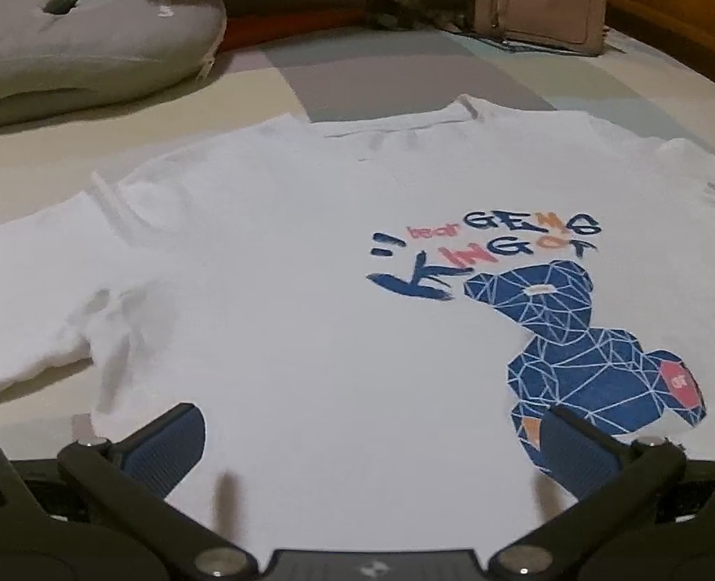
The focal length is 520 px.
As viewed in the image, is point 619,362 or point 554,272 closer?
point 619,362

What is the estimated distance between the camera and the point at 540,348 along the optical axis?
21.6cm

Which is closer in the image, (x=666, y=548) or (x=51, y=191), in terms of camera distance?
(x=666, y=548)

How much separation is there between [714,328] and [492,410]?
148 mm

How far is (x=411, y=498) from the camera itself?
0.164 meters

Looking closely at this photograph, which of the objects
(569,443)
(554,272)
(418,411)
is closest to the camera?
(569,443)

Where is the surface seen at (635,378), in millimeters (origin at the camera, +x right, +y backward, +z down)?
(124, -204, 40)

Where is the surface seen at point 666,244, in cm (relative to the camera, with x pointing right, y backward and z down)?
(19.4, -28.3, -2.9)

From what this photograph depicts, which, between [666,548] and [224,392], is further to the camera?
[224,392]

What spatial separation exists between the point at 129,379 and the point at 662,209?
34.1cm

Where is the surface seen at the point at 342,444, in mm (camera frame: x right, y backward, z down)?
(-6, -179, 55)

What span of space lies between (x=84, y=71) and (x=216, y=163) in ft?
0.591

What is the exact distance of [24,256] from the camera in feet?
0.807

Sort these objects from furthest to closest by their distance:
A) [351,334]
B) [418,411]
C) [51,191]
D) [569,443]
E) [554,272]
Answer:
1. [51,191]
2. [554,272]
3. [351,334]
4. [418,411]
5. [569,443]

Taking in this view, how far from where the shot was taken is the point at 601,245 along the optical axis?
276 millimetres

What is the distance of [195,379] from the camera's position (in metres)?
0.197

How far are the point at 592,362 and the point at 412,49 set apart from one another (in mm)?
460

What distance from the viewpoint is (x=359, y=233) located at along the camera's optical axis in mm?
275

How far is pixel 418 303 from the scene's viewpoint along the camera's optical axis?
0.774ft

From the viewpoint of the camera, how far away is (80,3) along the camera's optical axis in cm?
44.8

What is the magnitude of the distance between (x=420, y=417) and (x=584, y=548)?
0.130 metres

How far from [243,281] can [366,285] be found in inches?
2.30

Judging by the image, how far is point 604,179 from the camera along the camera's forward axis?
0.337 m
